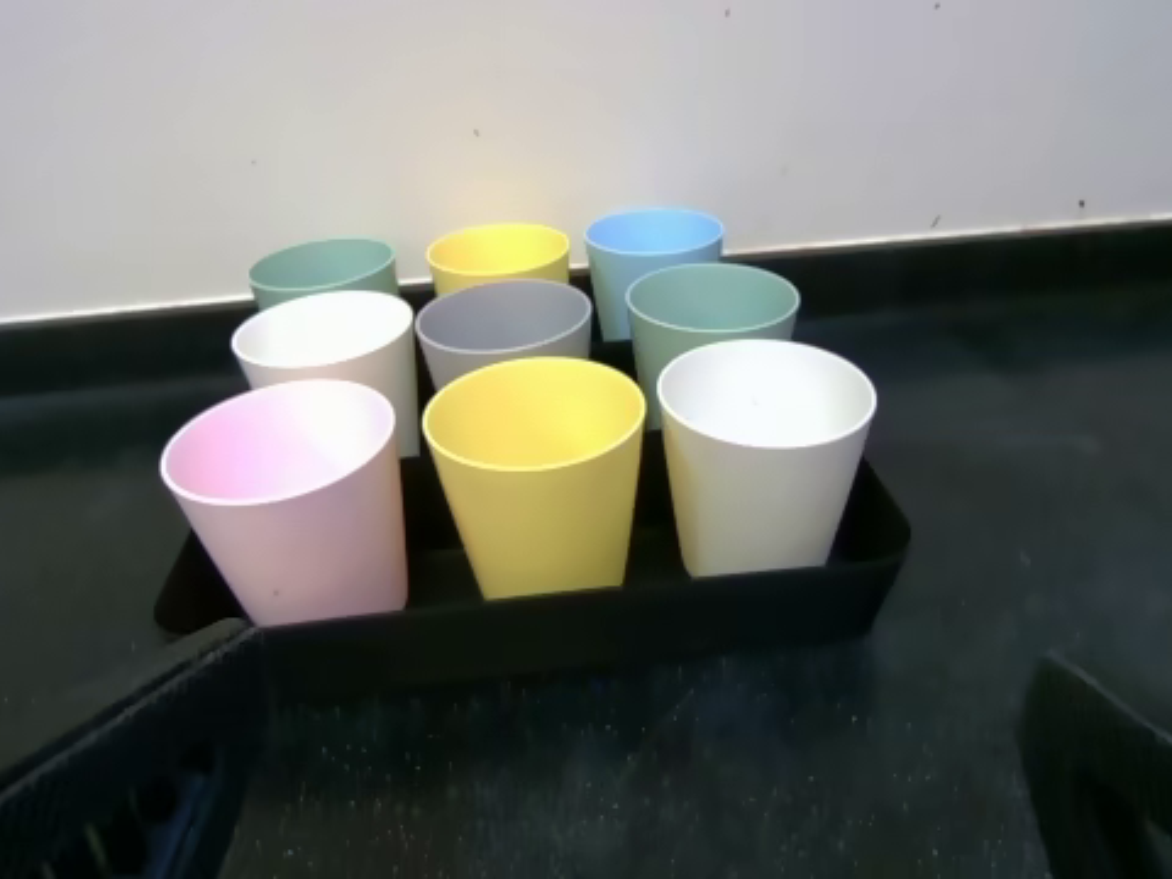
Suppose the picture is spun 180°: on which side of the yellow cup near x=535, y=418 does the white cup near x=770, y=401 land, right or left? left
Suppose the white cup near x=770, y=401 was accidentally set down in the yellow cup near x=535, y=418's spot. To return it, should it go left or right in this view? right
